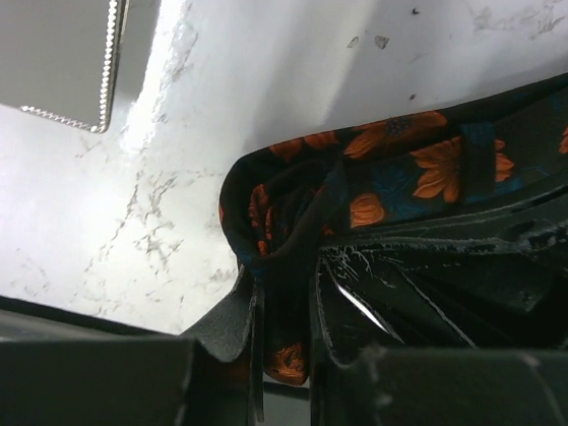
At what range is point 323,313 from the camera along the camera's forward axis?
0.300 feet

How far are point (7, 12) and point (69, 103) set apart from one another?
0.029m

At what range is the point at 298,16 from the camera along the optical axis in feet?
0.502

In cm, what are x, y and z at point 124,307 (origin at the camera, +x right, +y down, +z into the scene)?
(-8.6, 5.1, 21.7)

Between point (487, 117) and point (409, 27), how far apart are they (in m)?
0.052

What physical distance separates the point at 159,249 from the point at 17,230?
0.065 metres

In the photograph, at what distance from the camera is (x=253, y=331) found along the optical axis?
0.081 meters

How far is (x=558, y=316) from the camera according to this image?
99 mm

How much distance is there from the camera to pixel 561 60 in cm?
16.8

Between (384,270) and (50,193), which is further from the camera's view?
(50,193)

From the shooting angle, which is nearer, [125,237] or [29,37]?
[29,37]

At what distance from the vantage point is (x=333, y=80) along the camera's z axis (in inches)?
6.52

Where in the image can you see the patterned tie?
(418,171)

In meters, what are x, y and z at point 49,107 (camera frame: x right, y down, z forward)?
(-0.079, -0.036, 0.136)

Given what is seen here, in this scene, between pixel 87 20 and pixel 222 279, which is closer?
pixel 87 20

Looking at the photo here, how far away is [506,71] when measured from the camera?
0.169 m

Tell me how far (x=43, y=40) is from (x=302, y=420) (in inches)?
10.38

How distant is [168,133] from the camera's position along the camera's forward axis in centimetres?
17.2
